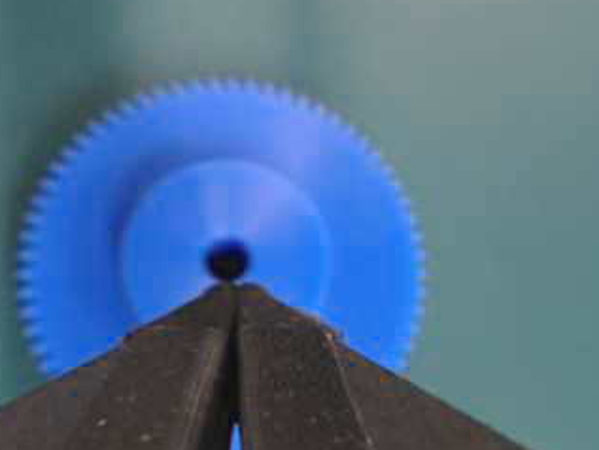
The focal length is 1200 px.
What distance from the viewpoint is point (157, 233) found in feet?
1.036

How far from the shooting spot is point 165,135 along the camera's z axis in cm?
32.2

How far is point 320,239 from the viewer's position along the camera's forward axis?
320mm

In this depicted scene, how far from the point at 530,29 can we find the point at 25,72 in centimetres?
14.9

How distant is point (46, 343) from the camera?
310mm

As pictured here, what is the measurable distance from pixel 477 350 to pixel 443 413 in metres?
0.225

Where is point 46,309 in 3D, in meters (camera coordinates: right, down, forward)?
(-0.066, 0.022, 0.312)

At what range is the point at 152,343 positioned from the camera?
0.135 metres

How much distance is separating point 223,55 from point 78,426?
0.260 meters

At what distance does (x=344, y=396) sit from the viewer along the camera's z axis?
0.380ft

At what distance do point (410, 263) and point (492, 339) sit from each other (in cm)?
3.5

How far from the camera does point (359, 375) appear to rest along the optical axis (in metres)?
0.122

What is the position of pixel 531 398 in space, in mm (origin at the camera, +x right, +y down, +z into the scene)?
(64, 48, 333)

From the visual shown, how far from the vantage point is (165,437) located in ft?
0.357

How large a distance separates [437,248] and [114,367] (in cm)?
22.2

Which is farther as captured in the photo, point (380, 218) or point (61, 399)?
point (380, 218)

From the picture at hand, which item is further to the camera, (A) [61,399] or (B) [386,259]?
(B) [386,259]

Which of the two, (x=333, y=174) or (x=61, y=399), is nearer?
(x=61, y=399)

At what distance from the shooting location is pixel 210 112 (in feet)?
1.062

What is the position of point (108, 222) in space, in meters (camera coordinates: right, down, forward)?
(-0.051, -0.001, 0.318)
